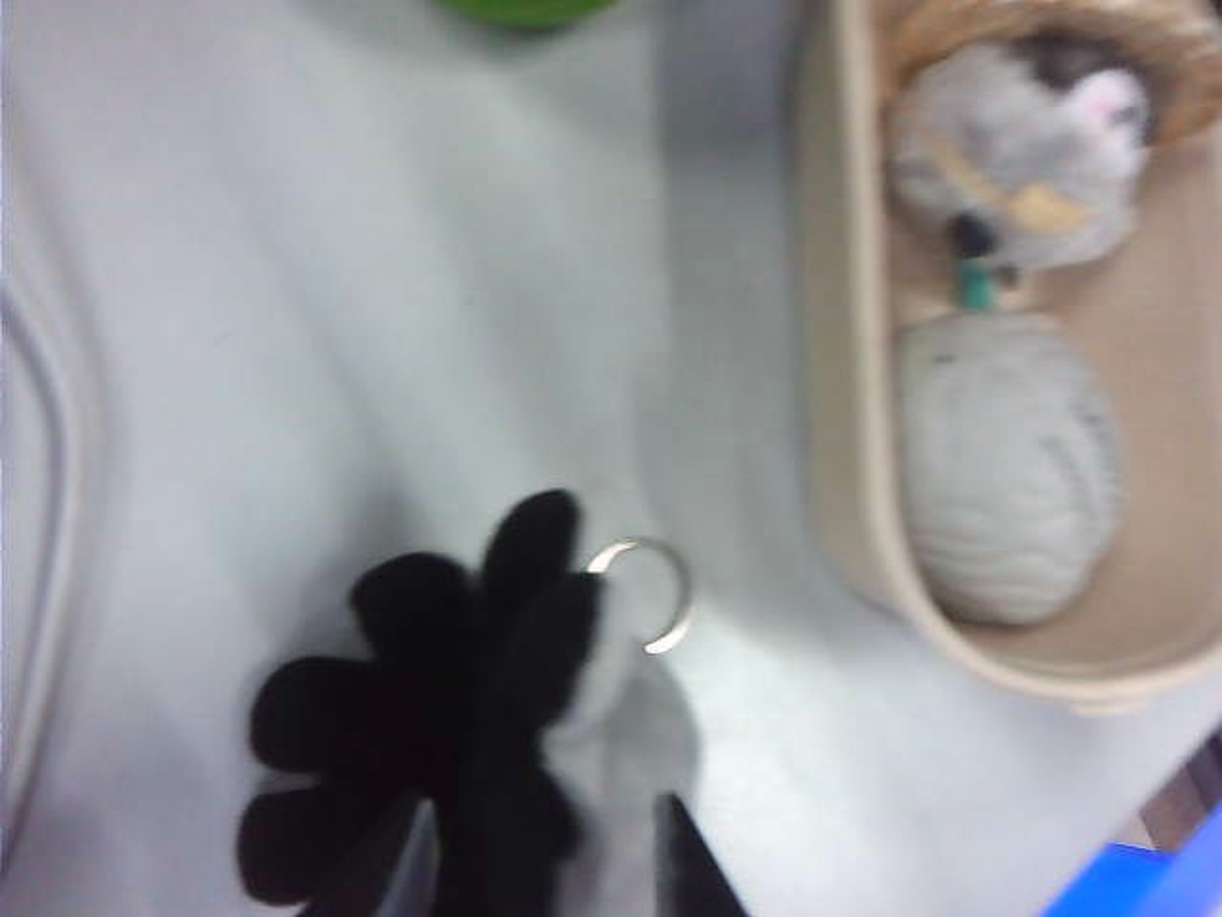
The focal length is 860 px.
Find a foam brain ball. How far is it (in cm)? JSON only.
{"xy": [1007, 438], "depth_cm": 17.5}
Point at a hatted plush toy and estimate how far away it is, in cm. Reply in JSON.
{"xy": [1033, 106], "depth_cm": 18.3}
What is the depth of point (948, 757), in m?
0.219
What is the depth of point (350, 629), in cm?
17.2
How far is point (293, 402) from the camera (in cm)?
17.3
